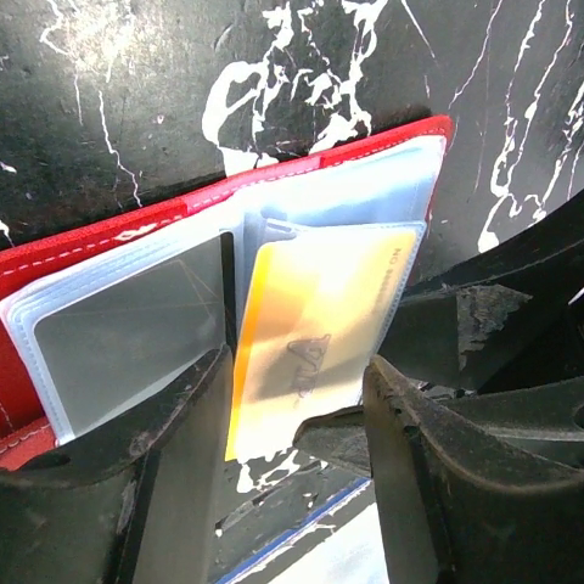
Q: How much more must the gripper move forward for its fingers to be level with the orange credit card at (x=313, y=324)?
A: 12 mm
